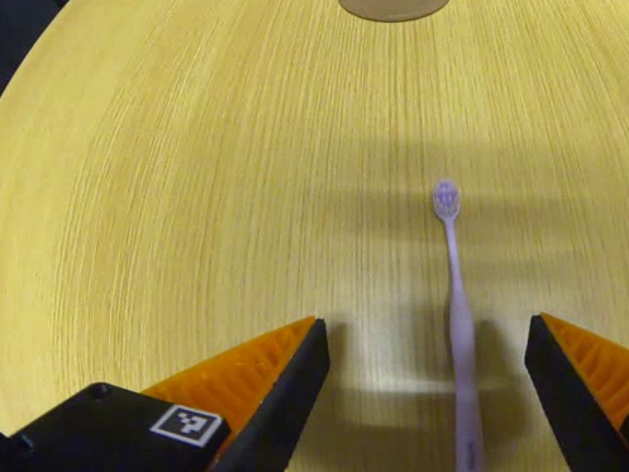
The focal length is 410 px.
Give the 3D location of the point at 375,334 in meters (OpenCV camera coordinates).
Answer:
(0.022, 0.046, 0.160)

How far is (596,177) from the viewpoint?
0.152 metres

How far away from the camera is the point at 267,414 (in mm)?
102

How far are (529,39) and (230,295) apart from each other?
0.226 metres

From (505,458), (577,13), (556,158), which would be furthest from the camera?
(577,13)

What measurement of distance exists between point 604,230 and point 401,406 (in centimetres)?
12.5

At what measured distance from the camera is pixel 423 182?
0.172 m

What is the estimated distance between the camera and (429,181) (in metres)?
0.172

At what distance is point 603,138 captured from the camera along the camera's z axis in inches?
6.15

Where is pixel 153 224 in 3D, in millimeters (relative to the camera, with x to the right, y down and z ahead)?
(-84, -3, 197)

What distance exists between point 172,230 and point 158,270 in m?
0.023

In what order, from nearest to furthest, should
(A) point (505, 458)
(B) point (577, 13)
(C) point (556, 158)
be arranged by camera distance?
(A) point (505, 458)
(C) point (556, 158)
(B) point (577, 13)

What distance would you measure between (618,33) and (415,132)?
0.167 m

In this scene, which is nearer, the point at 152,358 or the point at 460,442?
the point at 460,442

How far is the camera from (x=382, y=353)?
0.157m

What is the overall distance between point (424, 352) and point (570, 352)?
0.197ft

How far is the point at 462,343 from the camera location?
0.483ft

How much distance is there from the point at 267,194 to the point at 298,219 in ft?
0.069

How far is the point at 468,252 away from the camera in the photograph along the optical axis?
16.0 cm

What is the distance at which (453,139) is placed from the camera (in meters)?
0.175

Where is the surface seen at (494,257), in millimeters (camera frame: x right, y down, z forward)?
(74, 12, 156)

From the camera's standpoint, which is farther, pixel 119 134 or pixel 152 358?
pixel 119 134

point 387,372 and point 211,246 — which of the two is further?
point 211,246
